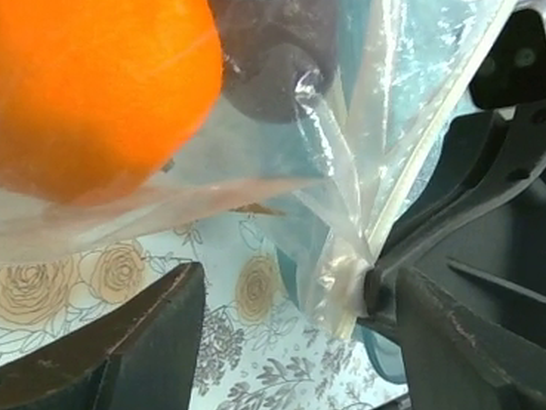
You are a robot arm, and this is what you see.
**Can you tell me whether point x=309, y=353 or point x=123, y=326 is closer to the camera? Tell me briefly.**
Going with point x=123, y=326.

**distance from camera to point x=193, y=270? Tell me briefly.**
Around 0.146 metres.

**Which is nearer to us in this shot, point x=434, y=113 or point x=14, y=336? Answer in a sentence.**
Point x=434, y=113 is closest.

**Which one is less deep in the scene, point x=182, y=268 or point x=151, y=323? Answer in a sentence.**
That would be point x=151, y=323.

